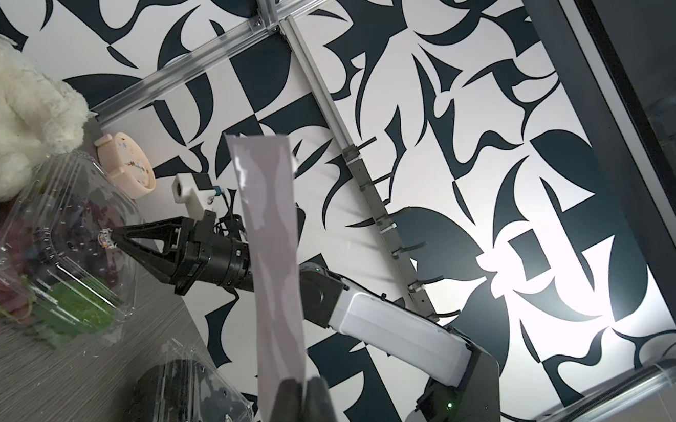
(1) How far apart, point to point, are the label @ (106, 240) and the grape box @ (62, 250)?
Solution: 7cm
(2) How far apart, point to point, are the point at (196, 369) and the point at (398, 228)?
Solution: 50cm
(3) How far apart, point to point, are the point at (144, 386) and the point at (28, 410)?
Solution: 14cm
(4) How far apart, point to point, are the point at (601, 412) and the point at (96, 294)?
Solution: 100cm
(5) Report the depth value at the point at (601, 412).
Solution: 82cm
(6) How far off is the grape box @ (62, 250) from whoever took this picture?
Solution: 30cm
